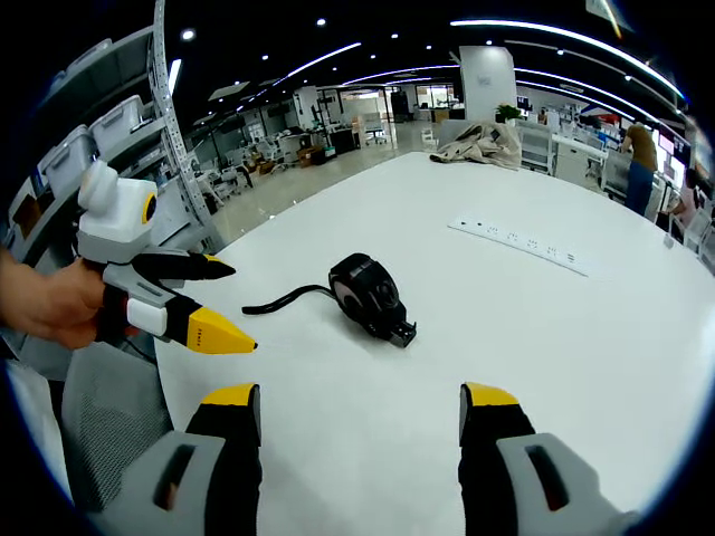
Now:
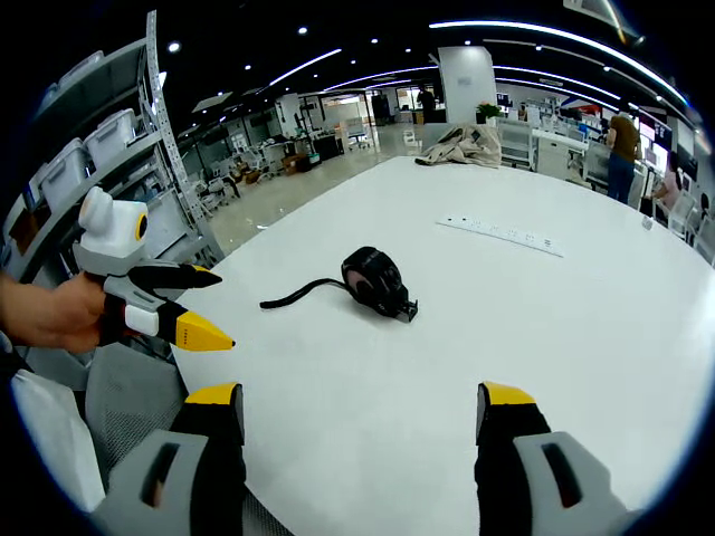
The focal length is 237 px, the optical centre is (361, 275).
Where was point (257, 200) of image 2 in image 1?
[270, 190]
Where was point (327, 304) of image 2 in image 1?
[314, 314]
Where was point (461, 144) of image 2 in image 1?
[480, 143]
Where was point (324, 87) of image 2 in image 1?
[343, 81]
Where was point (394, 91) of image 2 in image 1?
[414, 88]
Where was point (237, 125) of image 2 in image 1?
[254, 115]
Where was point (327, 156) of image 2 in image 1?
[343, 150]
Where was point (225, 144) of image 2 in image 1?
[241, 133]
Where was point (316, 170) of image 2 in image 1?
[331, 163]
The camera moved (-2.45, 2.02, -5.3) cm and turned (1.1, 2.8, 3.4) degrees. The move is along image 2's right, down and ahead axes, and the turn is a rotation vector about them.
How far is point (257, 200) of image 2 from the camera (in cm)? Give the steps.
Match in image 1: (270, 190)
Lens distortion: too large to triangulate
Depth ≈ 358.5 cm
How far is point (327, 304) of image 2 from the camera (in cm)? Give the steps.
Match in image 1: (314, 314)
Lens distortion: small
With the camera's turn undone = (314, 314) rotated by (-1.1, -2.8, -3.4) degrees = (304, 322)
Parallax in x = 304 - 327 = -23 px
Pixels from centre = 304 - 361 = -57 px
Depth = (focal length × move right - pixels from centre × move ahead) / parallax = (237 × (-2.45) - (-57) × (-5.3)) / (-23) = (-580.65 - 302.1) / (-23) = -882.75 / (-23) = 38.4 cm
